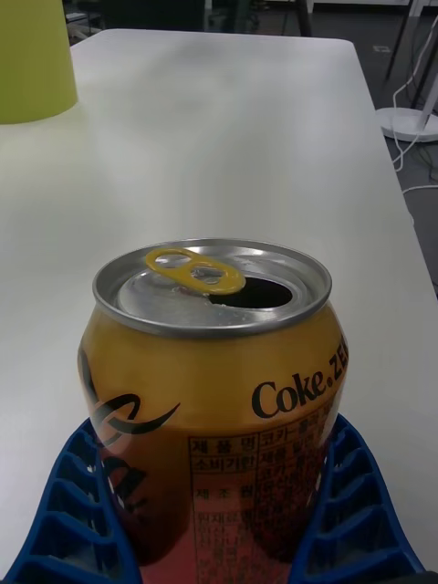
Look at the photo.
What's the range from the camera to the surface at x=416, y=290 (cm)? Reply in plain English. The surface at x=416, y=290 appears at a camera distance of 26.6 cm.
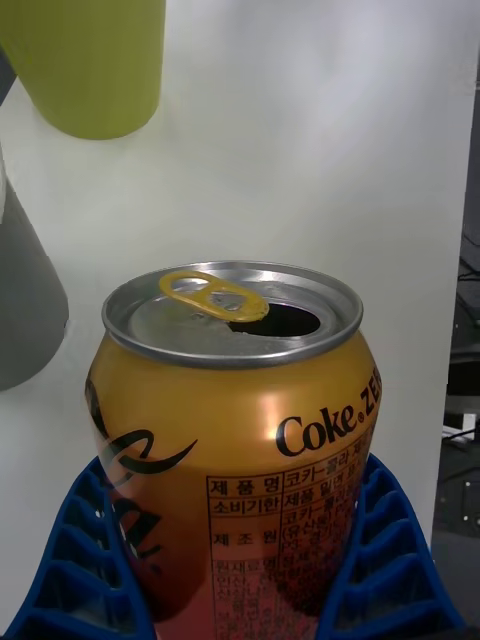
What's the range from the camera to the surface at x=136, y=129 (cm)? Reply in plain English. The surface at x=136, y=129 appears at a camera distance of 49.2 cm.
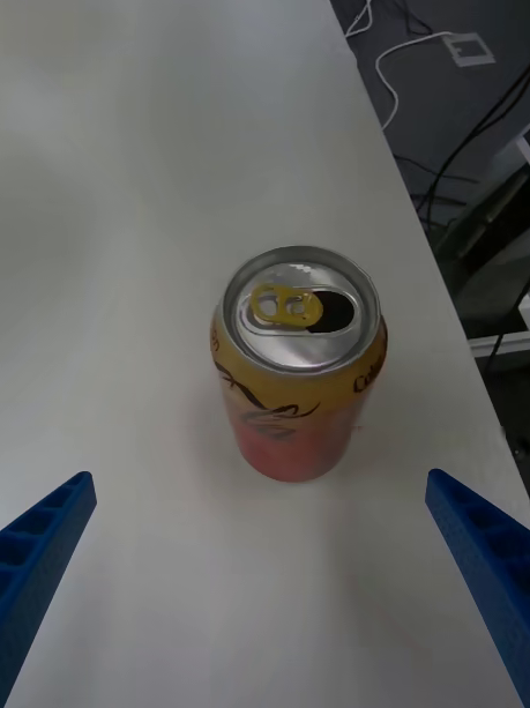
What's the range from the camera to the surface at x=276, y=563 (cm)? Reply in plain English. The surface at x=276, y=563 appears at a camera distance of 23.1 cm.
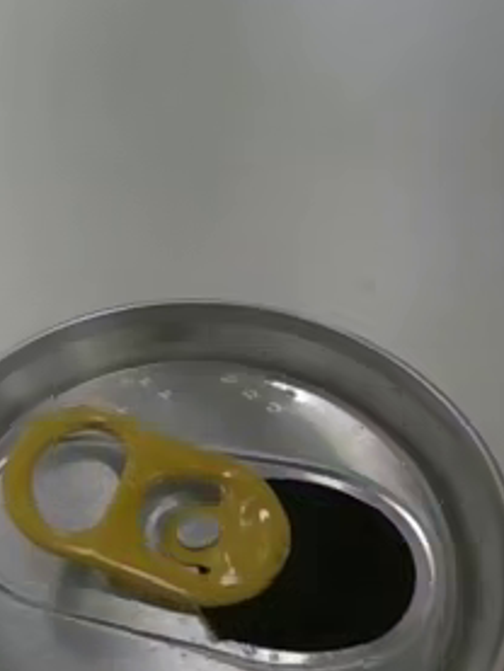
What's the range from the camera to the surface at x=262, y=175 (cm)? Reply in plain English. The surface at x=262, y=175 appears at a camera distance of 34.0 cm.
